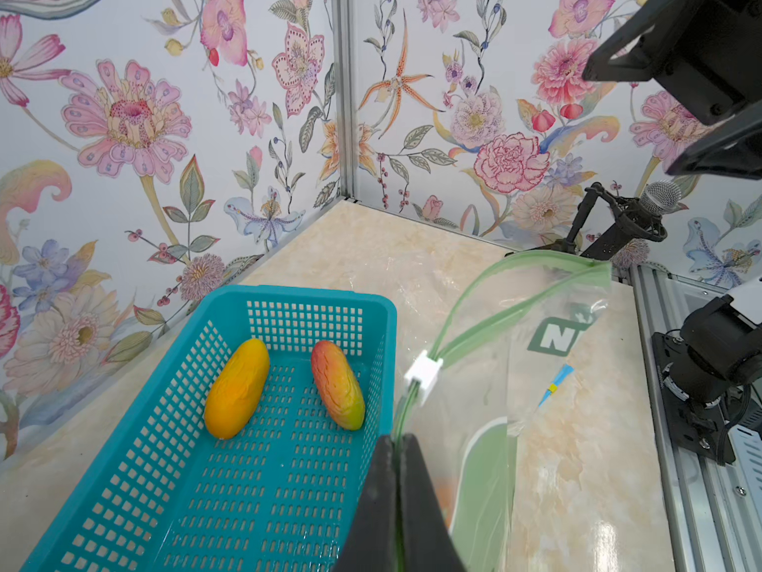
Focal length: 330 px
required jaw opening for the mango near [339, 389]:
48 millimeters
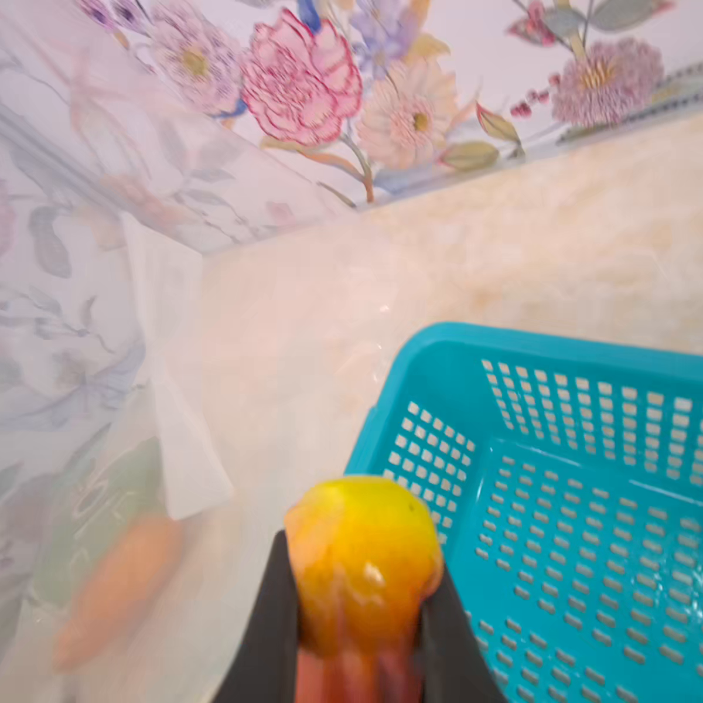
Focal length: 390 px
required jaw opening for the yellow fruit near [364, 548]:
28 millimeters
